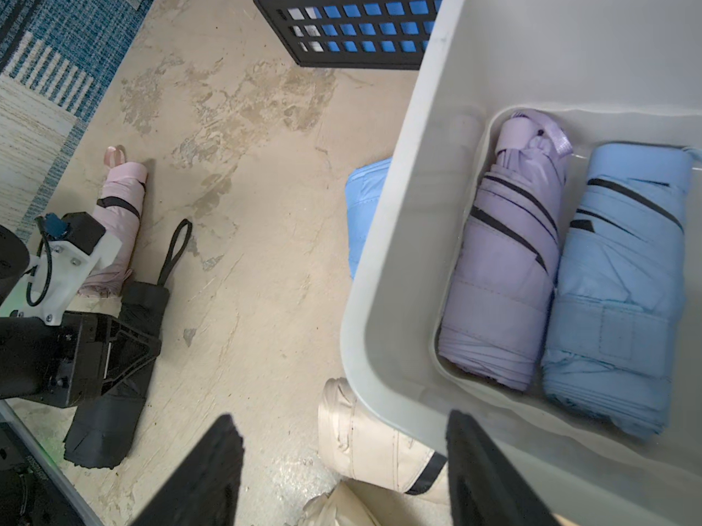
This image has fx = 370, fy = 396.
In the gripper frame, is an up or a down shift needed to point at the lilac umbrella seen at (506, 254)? down
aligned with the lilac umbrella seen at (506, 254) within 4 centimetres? no
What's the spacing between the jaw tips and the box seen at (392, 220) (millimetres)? approximately 91 millimetres
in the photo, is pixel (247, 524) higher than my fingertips no
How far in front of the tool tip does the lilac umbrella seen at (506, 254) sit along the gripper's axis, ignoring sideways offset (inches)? approximately 5.1 inches
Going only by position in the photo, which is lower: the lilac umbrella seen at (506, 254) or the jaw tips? the jaw tips
